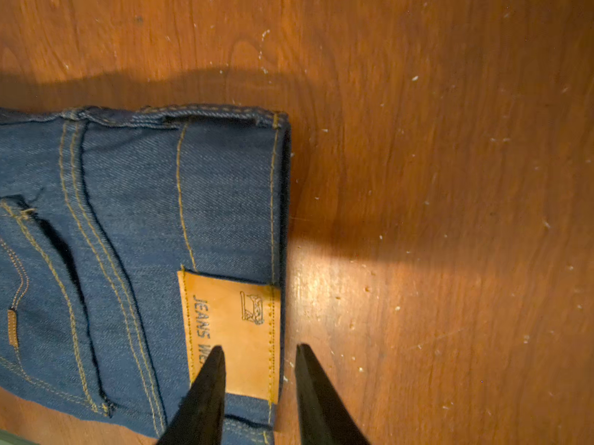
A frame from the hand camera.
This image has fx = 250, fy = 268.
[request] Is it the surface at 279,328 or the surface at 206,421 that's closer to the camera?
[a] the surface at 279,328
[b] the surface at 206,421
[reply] [b]
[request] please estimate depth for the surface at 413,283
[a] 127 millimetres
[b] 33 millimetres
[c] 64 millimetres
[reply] [a]
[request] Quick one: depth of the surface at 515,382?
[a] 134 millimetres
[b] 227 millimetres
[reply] [a]
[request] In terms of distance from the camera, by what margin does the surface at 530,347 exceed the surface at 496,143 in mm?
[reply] 21 millimetres
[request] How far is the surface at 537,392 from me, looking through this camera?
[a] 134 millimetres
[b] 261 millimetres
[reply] [a]
